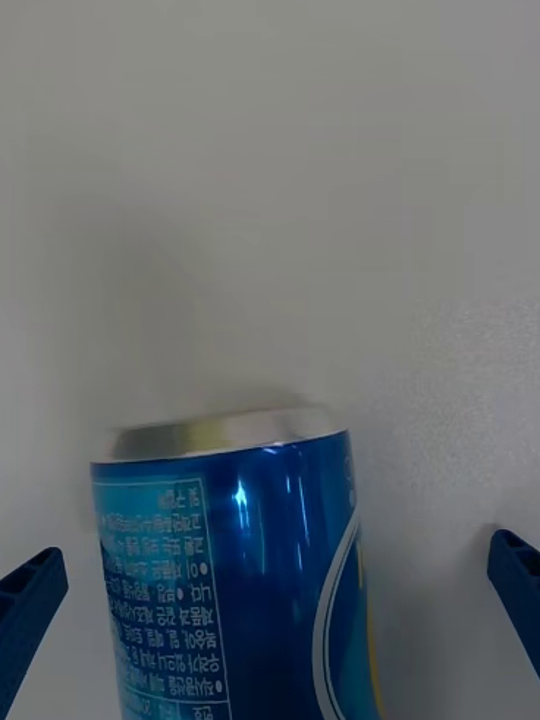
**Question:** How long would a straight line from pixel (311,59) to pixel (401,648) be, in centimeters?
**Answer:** 14.7 centimeters

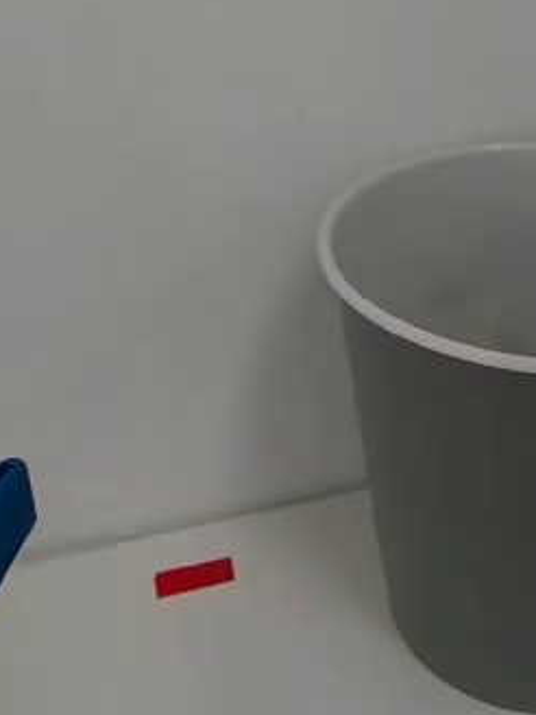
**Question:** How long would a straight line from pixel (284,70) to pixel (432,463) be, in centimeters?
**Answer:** 20.3 centimeters

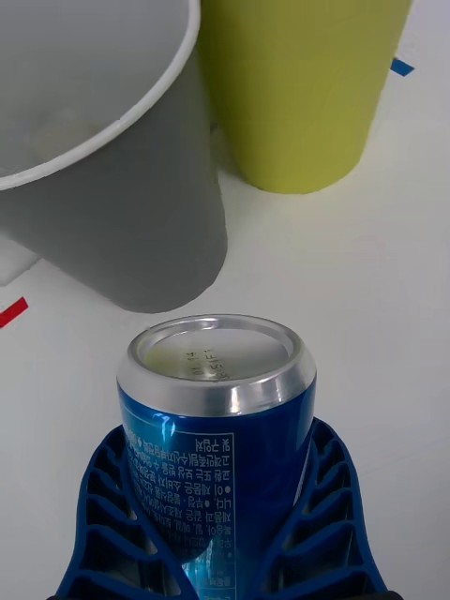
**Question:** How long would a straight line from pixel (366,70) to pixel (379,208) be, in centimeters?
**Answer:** 14.1 centimeters

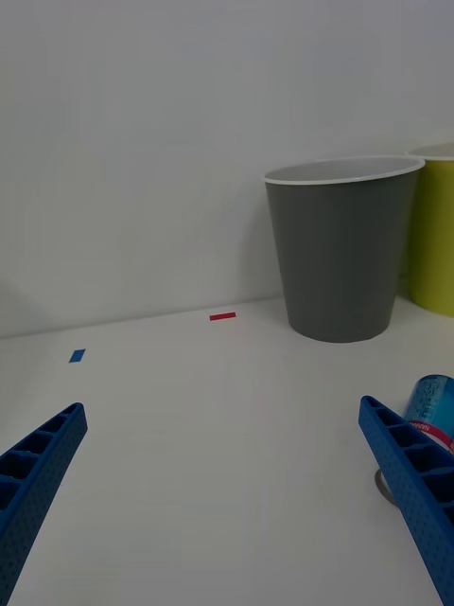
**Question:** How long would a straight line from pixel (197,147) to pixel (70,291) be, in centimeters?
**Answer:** 33.1 centimeters

